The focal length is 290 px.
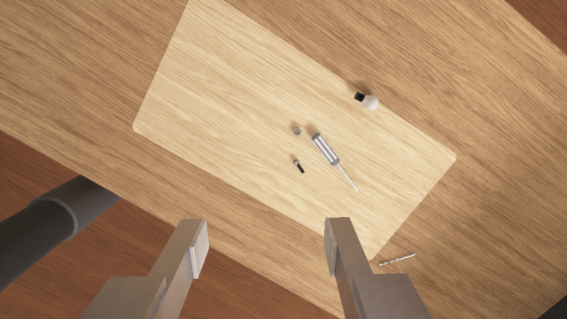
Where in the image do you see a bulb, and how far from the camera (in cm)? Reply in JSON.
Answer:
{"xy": [368, 100], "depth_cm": 42.8}

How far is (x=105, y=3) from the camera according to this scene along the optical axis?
410 millimetres

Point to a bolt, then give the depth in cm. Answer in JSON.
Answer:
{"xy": [299, 166], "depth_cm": 47.5}

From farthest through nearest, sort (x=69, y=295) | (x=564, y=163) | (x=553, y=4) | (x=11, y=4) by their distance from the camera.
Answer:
(x=69, y=295), (x=553, y=4), (x=564, y=163), (x=11, y=4)

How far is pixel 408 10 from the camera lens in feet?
1.34

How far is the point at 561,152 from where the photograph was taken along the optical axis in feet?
1.54

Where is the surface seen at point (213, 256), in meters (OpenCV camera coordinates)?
(-0.371, 0.511, 1.521)

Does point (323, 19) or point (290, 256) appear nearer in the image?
point (323, 19)

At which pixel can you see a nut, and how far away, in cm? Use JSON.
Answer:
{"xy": [299, 128], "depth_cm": 45.6}

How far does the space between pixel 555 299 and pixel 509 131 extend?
1.220 ft

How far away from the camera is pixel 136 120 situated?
1.516ft

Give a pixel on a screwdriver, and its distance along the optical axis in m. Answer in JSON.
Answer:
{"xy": [330, 154], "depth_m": 0.458}

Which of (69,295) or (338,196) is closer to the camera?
(338,196)

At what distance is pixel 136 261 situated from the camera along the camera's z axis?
153.7 centimetres

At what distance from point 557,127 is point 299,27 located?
435mm

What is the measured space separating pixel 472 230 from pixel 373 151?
9.50 inches

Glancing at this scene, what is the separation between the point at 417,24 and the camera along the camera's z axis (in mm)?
414

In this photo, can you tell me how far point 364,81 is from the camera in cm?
43.9

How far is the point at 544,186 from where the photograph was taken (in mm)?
488

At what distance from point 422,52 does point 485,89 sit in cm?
11.7

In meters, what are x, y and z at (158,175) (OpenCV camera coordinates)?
(-0.213, 0.026, 0.490)
